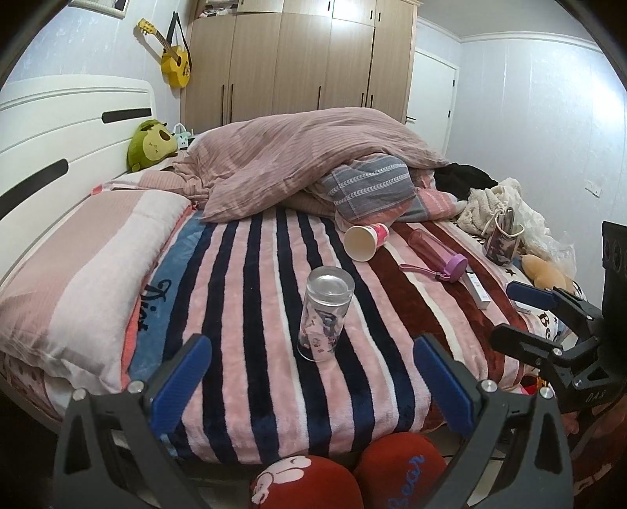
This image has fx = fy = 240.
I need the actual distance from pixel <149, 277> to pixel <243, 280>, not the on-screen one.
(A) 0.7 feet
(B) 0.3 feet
(A)

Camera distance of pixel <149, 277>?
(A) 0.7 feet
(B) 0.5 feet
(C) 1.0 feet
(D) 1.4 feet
(D)

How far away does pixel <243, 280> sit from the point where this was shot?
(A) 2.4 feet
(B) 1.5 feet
(B)

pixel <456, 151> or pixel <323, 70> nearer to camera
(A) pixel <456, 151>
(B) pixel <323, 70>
(B)

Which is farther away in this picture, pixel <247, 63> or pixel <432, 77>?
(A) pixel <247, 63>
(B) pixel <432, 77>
(B)

